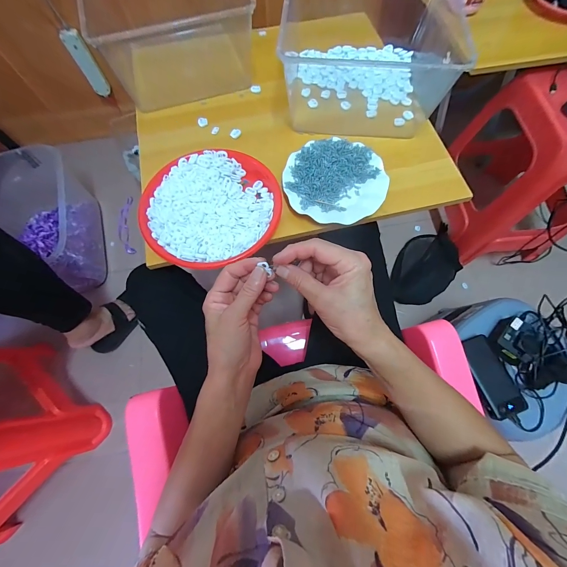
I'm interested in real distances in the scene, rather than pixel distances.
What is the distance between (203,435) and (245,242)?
280mm

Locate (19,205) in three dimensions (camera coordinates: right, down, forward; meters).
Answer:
(-1.051, -0.311, 1.078)

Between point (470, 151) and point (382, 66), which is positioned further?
point (470, 151)

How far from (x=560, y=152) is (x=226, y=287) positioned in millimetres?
784

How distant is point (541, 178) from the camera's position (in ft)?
2.067

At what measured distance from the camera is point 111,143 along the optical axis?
1.012m

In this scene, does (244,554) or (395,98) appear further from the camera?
(395,98)

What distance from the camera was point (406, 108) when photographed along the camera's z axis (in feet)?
1.830

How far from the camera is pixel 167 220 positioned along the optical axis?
44.9 cm

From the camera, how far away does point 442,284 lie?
89.7cm

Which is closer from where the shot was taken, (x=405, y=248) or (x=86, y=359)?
(x=86, y=359)

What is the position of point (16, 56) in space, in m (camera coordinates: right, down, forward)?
(-0.852, -0.726, 0.864)

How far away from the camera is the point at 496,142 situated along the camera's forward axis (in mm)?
1052

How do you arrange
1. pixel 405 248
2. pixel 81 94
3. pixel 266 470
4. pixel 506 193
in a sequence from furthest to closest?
pixel 81 94
pixel 405 248
pixel 506 193
pixel 266 470

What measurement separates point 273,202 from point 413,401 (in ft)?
1.183

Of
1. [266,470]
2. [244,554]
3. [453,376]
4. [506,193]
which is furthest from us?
[506,193]

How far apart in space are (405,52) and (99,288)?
1.104 meters

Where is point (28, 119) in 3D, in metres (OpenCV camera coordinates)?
(-0.930, -0.598, 0.986)

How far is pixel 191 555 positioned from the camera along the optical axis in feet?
0.751

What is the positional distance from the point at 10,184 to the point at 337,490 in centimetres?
142.9

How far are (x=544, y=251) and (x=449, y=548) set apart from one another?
113.2 cm

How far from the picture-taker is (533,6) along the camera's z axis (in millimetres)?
655

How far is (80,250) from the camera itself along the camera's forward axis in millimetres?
903
